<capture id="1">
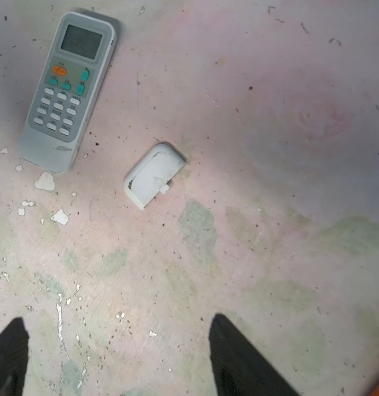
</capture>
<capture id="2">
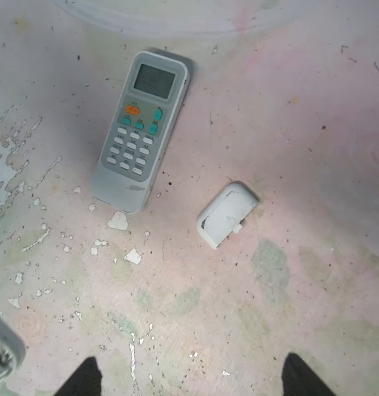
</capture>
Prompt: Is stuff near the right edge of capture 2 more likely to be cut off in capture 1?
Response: no

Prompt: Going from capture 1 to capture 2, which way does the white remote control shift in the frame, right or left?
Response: right

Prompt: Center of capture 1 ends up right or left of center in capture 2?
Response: right

